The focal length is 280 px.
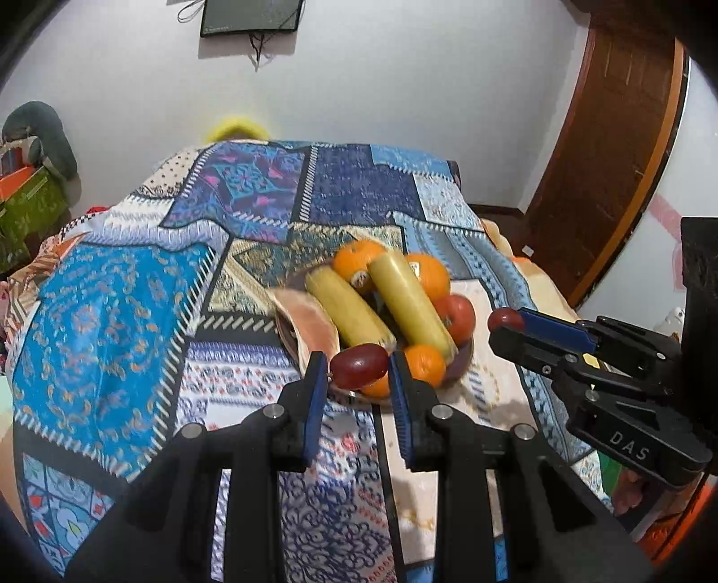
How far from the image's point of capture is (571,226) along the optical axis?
1.510 meters

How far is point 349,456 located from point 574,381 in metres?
0.159

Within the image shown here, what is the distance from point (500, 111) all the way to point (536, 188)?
784 mm

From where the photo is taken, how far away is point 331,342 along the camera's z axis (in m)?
0.209

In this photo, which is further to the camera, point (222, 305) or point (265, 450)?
point (222, 305)

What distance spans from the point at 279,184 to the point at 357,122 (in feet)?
3.181

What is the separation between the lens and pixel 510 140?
1.475 metres

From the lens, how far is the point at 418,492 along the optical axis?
16.2 centimetres

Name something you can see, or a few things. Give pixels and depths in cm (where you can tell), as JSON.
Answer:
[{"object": "patterned blanket", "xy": [108, 323]}, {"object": "dark red grape", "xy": [359, 366], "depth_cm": 11.7}]

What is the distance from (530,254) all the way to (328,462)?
6.510 ft

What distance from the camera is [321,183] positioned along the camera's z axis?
18.22 inches

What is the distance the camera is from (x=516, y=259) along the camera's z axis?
0.406 m

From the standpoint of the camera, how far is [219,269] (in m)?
0.282

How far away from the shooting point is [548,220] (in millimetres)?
1713

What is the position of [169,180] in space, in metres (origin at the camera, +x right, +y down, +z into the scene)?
(-0.313, -0.180, 0.352)

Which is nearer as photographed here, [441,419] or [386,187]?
[441,419]

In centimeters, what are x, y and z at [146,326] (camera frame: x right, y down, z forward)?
(-20.4, 3.5, 20.5)
